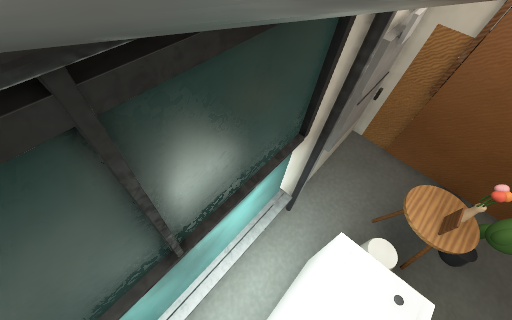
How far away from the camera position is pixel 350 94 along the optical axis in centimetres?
141.6

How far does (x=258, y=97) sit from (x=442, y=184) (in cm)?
362.8

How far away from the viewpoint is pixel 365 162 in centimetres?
343.0

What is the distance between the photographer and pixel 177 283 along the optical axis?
3.902 feet

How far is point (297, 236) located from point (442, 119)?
85.54 inches

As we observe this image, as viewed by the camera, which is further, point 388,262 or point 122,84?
point 388,262

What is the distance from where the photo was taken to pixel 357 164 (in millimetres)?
3396

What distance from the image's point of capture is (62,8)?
65mm

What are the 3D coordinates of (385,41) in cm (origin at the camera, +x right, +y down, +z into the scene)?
(79.2, -72.4, 144.1)

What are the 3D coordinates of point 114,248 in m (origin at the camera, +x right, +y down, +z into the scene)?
(-0.348, 0.218, 0.580)

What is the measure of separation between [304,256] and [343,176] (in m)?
1.258

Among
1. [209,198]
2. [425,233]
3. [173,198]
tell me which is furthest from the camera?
[425,233]

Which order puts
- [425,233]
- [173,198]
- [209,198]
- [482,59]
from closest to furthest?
[173,198] → [209,198] → [425,233] → [482,59]

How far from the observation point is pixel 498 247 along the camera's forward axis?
2.140m

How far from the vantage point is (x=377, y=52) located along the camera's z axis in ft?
4.944

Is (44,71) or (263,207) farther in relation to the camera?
(263,207)

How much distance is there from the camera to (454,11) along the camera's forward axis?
2.225 m

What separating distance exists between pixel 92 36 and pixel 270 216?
1.761 meters

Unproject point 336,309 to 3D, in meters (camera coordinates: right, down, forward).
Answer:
(0.504, 0.937, 1.477)

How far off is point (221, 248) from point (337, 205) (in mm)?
1960

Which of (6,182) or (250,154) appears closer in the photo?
(6,182)

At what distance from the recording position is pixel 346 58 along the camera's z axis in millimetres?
1208

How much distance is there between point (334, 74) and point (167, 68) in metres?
1.062
